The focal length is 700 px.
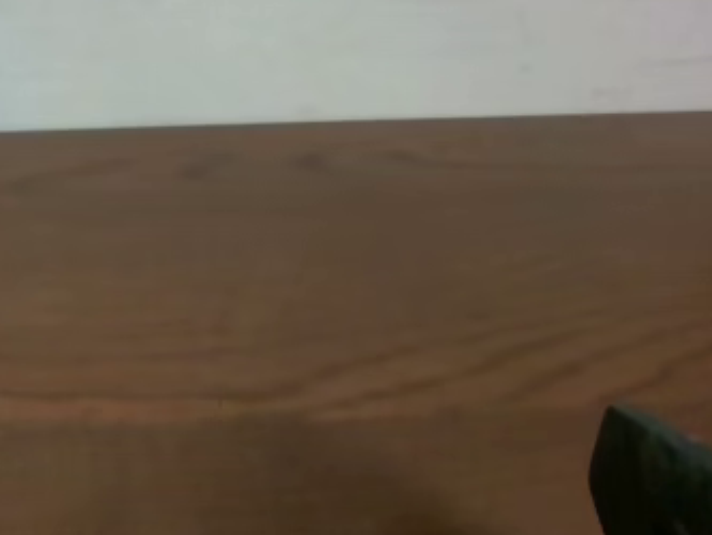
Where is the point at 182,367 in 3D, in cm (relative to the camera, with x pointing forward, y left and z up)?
(34.4, 8.8, -5.0)

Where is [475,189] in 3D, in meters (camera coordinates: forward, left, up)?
(0.528, -0.084, 0.058)

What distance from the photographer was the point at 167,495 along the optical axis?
0.925 ft

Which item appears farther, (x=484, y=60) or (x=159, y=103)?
(x=484, y=60)

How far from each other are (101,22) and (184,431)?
0.374 meters

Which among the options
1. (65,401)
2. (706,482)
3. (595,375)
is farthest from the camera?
(595,375)

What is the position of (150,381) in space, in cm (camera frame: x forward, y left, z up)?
(33.3, 10.1, -5.6)

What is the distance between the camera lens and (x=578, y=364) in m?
0.377

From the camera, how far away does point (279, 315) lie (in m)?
0.386

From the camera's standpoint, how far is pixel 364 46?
594 mm

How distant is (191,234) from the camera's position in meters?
0.444

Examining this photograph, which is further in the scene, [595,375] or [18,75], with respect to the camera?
[18,75]

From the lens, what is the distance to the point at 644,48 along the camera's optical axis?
0.653m

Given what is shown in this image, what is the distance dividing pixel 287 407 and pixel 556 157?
35.3 centimetres

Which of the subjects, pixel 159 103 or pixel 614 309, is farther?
pixel 159 103

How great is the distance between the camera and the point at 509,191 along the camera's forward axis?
0.532 meters

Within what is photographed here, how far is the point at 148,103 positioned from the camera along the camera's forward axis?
57.6 cm

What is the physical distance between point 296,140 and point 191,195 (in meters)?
0.125

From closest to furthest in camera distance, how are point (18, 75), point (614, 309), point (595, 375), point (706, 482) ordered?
point (706, 482)
point (595, 375)
point (614, 309)
point (18, 75)

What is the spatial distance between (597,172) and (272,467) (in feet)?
1.246

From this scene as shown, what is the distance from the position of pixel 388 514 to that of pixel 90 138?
16.11 inches

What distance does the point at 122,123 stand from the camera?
1.904ft

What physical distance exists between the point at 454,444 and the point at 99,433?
15.8 centimetres
